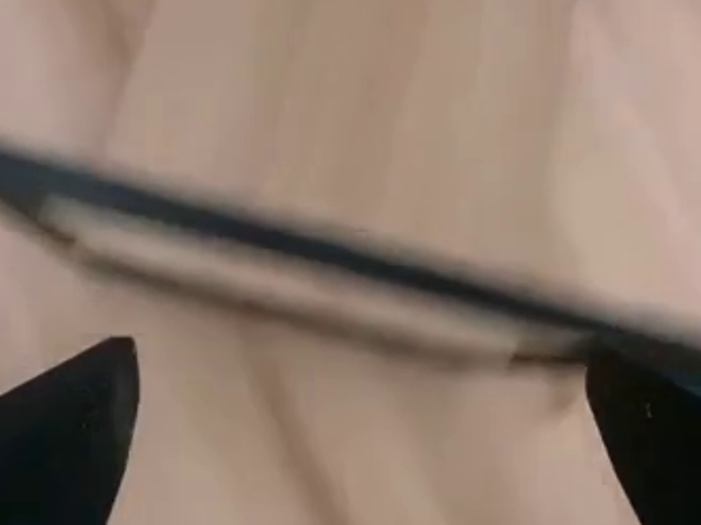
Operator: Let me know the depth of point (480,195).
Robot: The depth is 12.6 in.
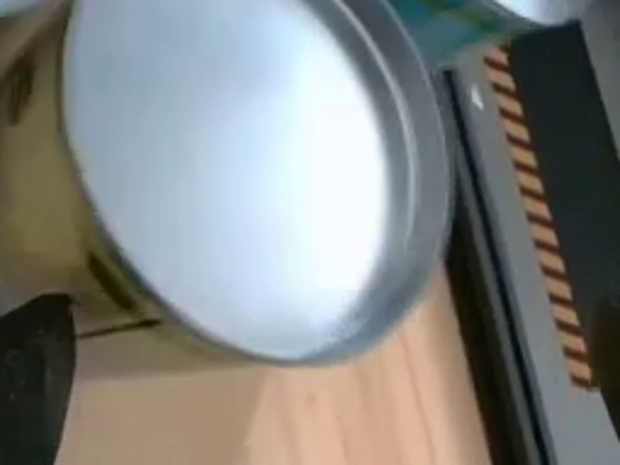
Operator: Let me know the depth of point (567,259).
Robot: The depth is 72.2 in.
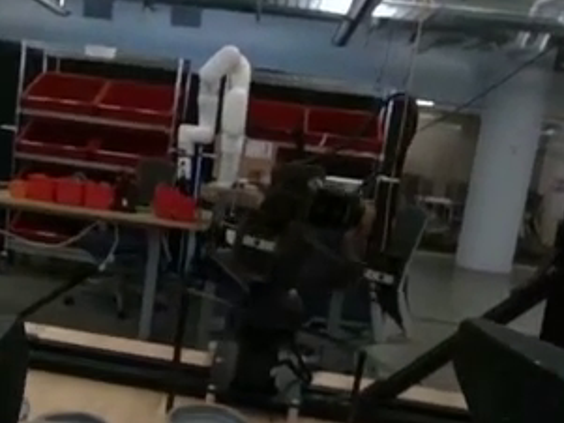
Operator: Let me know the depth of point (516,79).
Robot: The depth is 213.0 in.
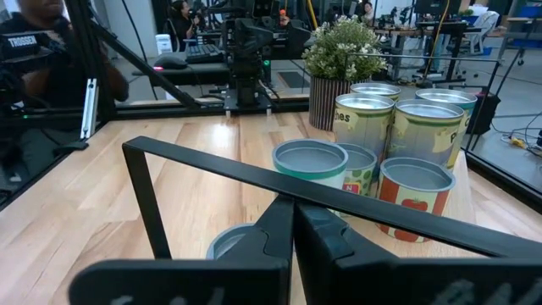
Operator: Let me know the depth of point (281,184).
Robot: The depth is 3.9 in.
